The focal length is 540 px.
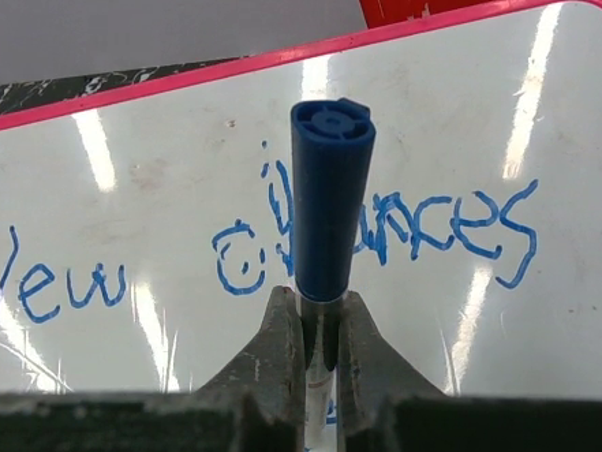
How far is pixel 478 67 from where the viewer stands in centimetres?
20.7

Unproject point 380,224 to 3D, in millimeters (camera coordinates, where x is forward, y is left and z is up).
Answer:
(214, -32, 0)

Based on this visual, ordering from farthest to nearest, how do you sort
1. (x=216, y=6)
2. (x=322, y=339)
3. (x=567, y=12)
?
(x=216, y=6), (x=567, y=12), (x=322, y=339)

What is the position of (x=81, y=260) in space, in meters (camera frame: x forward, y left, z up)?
(0.223, 0.090, -0.014)

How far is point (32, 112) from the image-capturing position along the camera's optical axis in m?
0.233

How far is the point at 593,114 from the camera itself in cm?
20.1

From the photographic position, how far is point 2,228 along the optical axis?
0.229 meters

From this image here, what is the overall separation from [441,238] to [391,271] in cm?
2.4

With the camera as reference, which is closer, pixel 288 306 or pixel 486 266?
pixel 288 306

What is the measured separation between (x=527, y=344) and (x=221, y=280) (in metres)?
0.123

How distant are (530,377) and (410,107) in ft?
0.380

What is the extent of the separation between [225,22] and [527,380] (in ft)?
1.953

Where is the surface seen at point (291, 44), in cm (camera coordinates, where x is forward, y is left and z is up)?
(67.9, 1.1, 22.8)

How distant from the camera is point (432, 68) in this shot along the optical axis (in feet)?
0.686

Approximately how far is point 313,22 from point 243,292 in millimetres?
520

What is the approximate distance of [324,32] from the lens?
2.159ft

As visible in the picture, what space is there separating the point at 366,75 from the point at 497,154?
61mm

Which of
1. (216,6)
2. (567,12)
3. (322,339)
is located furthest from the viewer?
(216,6)

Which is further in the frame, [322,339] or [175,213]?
[175,213]

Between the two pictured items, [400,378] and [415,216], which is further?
[415,216]

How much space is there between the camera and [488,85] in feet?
0.678

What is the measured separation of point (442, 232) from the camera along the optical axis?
0.212 m

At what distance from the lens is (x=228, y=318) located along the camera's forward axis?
0.688ft
